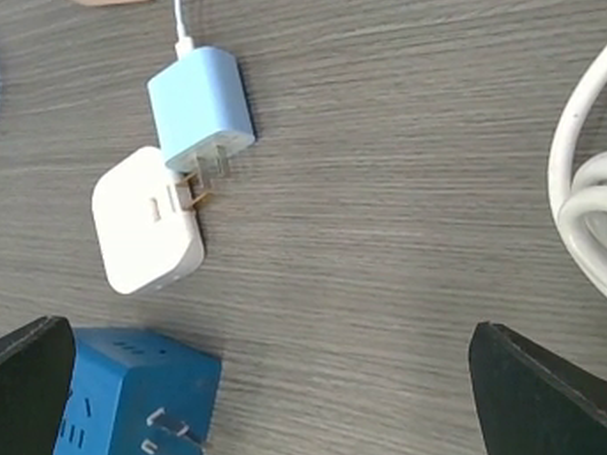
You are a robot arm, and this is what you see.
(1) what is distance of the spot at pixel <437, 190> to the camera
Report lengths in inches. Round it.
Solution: 10 in
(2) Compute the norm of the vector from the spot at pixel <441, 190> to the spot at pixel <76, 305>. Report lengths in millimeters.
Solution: 222 mm
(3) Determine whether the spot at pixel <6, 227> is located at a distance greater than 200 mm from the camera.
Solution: yes
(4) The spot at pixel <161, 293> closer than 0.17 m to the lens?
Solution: no
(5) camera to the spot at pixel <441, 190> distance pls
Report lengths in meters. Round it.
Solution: 0.26 m
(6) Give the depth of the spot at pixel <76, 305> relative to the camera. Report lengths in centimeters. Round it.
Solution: 38 cm
